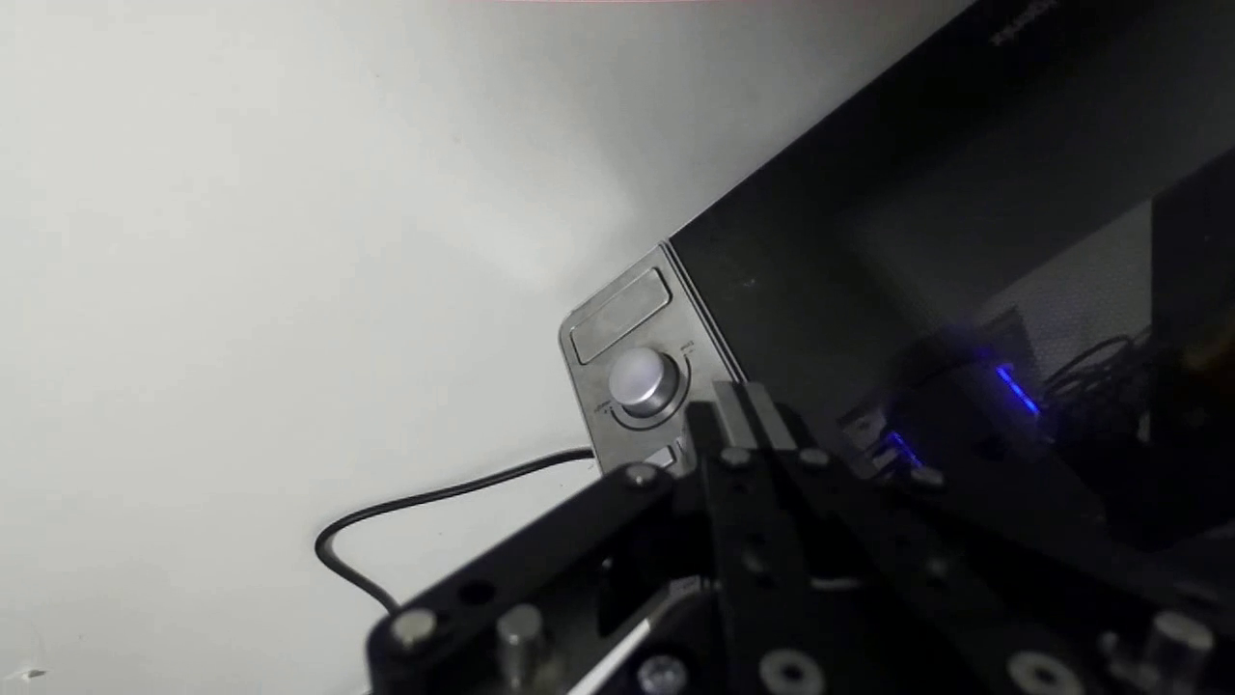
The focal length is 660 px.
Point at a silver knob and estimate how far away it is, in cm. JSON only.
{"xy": [643, 380], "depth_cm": 29.9}
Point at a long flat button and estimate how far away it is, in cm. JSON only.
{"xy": [620, 316], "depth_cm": 34.0}
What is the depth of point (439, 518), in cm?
50.7
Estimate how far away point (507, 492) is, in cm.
50.6
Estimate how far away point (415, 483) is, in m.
0.465
